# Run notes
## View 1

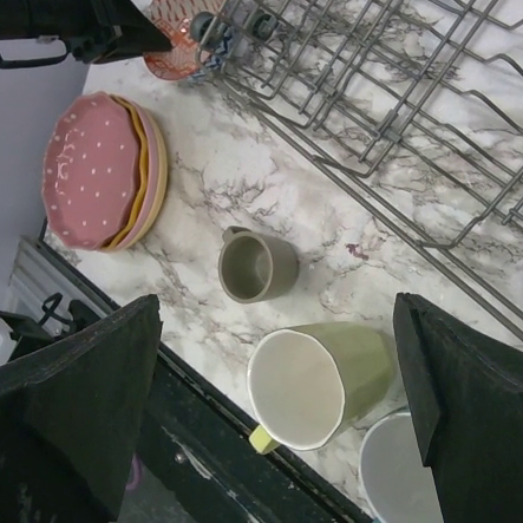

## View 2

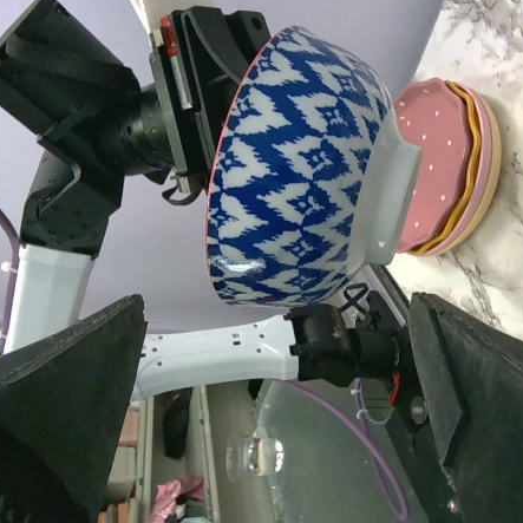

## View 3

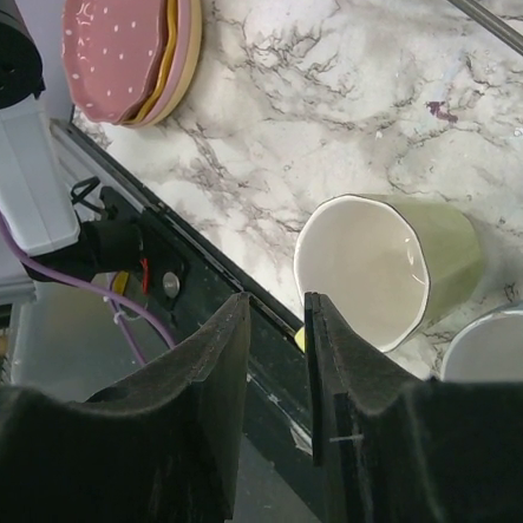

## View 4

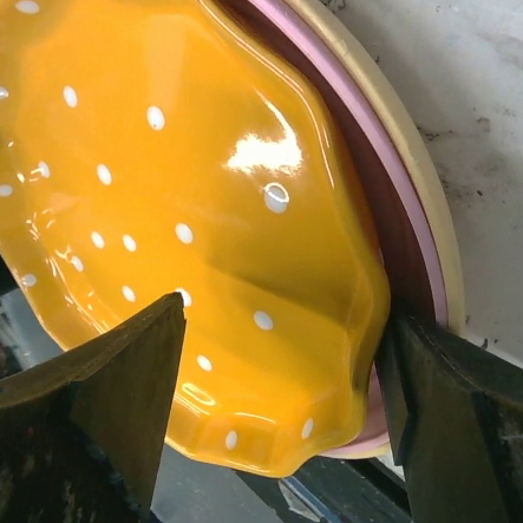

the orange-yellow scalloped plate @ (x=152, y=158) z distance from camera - 0.161 m
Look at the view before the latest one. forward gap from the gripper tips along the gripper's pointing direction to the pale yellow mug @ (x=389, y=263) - 0.132 m
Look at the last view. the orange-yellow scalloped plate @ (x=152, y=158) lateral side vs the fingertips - Left
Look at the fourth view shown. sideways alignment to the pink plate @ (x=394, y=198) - Right 0.031 m
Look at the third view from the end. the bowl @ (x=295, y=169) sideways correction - Right 0.005 m
